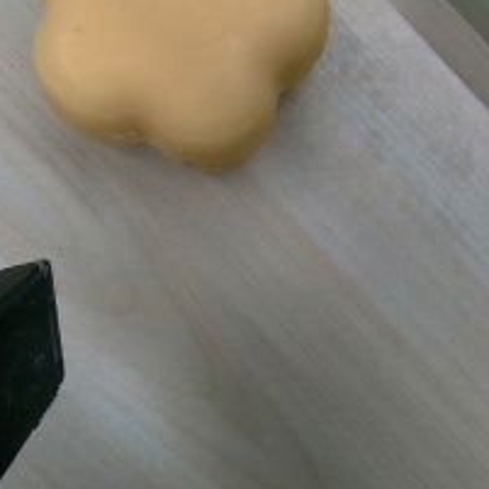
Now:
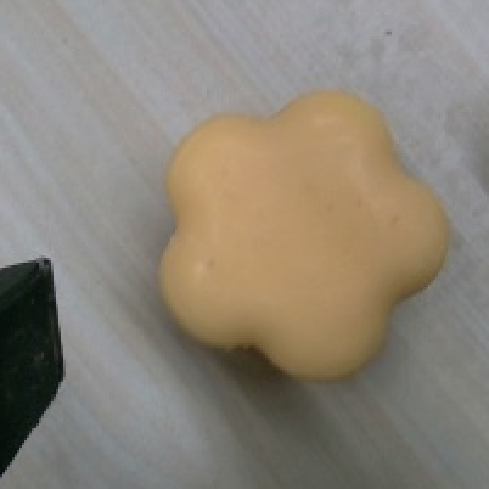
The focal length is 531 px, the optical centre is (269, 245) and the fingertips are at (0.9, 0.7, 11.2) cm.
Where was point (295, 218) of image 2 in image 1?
out of view
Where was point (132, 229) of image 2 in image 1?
[16, 54]
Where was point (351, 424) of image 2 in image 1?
[253, 223]
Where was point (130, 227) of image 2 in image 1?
[13, 51]
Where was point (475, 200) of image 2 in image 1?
[370, 1]
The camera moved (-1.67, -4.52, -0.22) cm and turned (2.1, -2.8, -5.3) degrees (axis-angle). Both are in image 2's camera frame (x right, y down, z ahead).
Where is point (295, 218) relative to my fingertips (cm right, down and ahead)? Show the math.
In image 1: out of view, so can't triangulate
Depth by eye ~ 11.0 cm
Right of the camera = (x - centre x) * depth / focal length = (295 - 269) * 11.0 / 531 = 0.5 cm
Down from the camera = (y - centre y) * depth / focal length = (218 - 245) * 11.0 / 531 = -0.6 cm
From the fingertips = (right, down, depth) - fingertips = (0.5, -0.6, 11.0) - (0.9, 0.7, 11.2) = (-0.4, -1.3, -0.2) cm
Between the fingers? maybe
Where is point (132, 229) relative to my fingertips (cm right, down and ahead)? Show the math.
In image 1: (16, 54)
Lens distortion: small
Without the rotation = (16, 54) rotated by (-2.1, 2.8, 5.3) degrees = (67, 59)
Parallax in y = 59 - 229 = -170 px
Pixels from centre = 59 - 245 = -186 px
Depth = (focal length * move down - pixels from centre * move ahead) / parallax = (531 * (-4.52) - (-186) * (-0.22)) / (-170) = (-2400.12 - 40.92) / (-170) = -2441.04 / (-170) = 14.4 cm
Right of the camera = (x - centre x) * depth / focal length = (132 - 269) * 14.4 / 531 = -3.7 cm
Down from the camera = (y - centre y) * depth / focal length = (229 - 245) * 14.4 / 531 = -0.4 cm
From the fingertips = (right, down, depth) - fingertips = (-3.7, -0.4, 14.4) - (0.9, 0.7, 11.2) = (-4.6, -1.1, 3.2) cm
Between the fingers? no
